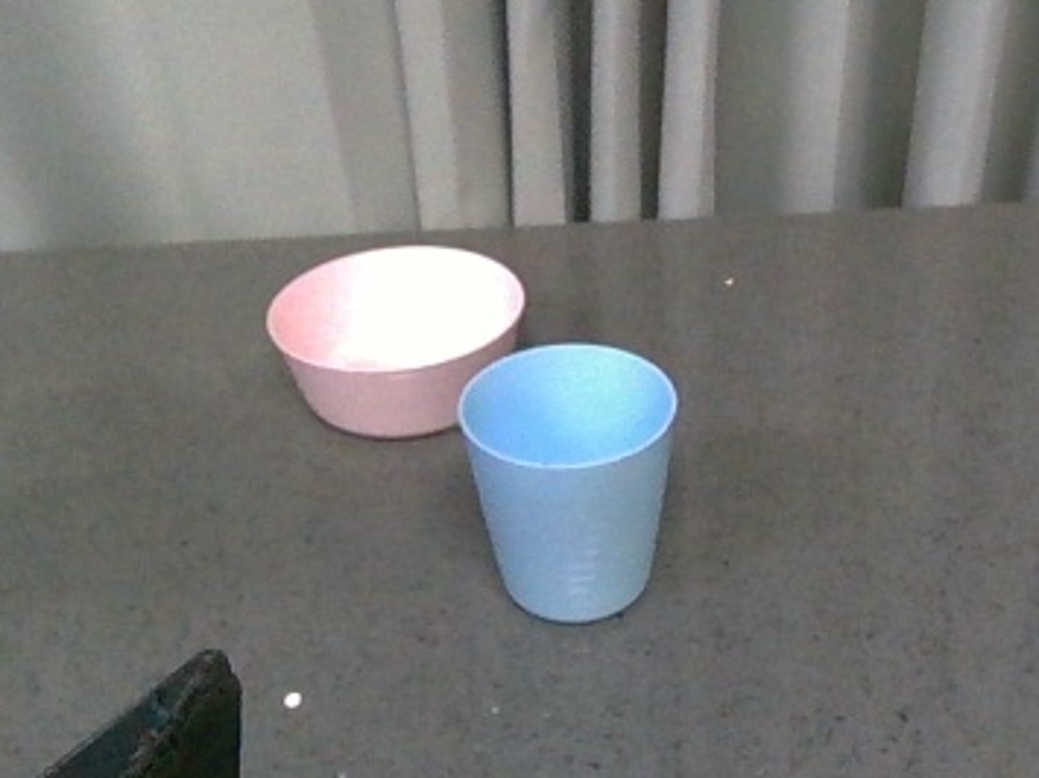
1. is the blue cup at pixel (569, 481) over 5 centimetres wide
yes
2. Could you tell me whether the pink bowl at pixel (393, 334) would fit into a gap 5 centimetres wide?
no
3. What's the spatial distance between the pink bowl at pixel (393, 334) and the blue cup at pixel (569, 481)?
24.3 centimetres
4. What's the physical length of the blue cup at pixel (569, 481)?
10.4 centimetres
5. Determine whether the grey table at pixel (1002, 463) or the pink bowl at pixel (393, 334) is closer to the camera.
the grey table
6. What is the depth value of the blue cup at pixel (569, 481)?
38.3 centimetres
